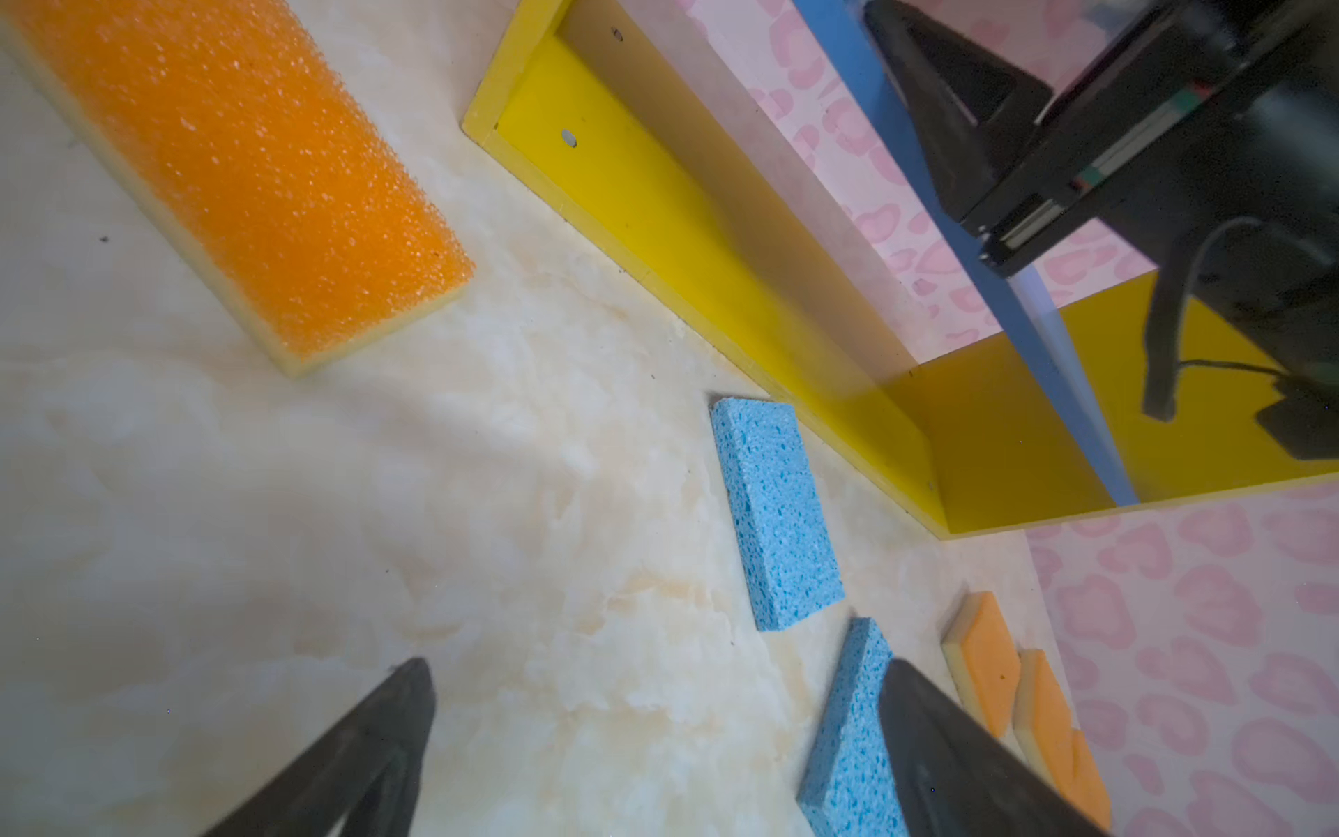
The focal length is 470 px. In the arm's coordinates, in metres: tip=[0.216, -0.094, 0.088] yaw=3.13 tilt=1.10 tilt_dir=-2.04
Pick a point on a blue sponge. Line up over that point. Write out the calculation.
Blue sponge: at (792, 577)
Spot straight below the gripper: (472, 682)
Error right in the picture ≈ 0.166 m
Error up in the picture ≈ 0.045 m
Picture right, in the arm's axes = (cos(yaw), sin(yaw)) = (cos(3.13), sin(3.13)) = (-1.000, 0.012)
Picture up, in the arm's axes = (-sin(yaw), cos(yaw)) = (-0.012, -1.000)
Move = error right · picture right + error up · picture up = 0.166 · (-1.000, 0.012) + 0.045 · (-0.012, -1.000) = (-0.167, -0.043) m
New position = tip + move = (0.216, -0.094) + (-0.167, -0.043) = (0.049, -0.137) m
Distance to move = √((-0.167)² + (-0.043)²) = 0.172 m
Lined up before the move (within 0.02 m)? 0.172 ≥ 0.02, so no
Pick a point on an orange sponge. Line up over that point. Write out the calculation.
Orange sponge: at (197, 91)
Spot straight below the gripper: (472, 682)
Error right in the picture ≈ -0.114 m
Error up in the picture ≈ 0.144 m
Picture right, in the arm's axes = (cos(yaw), sin(yaw)) = (cos(3.13), sin(3.13)) = (-1.000, 0.012)
Picture up, in the arm's axes = (-sin(yaw), cos(yaw)) = (-0.012, -1.000)
Move = error right · picture right + error up · picture up = -0.114 · (-1.000, 0.012) + 0.144 · (-0.012, -1.000) = (0.112, -0.145) m
New position = tip + move = (0.216, -0.094) + (0.112, -0.145) = (0.328, -0.239) m
Distance to move = √(0.112² + (-0.145)²) = 0.183 m
Lined up before the move (within 0.02 m)? 0.183 ≥ 0.02, so no
